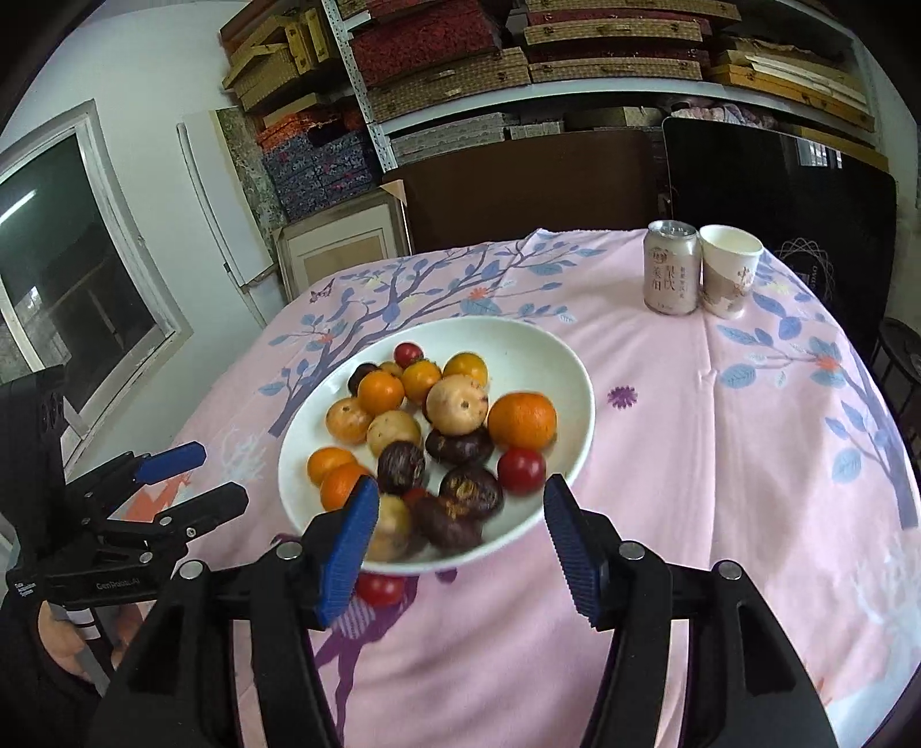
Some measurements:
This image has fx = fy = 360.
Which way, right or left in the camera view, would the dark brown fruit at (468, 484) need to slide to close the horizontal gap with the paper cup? right
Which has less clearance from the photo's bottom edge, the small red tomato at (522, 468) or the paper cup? the small red tomato
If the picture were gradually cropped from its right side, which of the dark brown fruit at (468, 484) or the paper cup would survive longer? the dark brown fruit
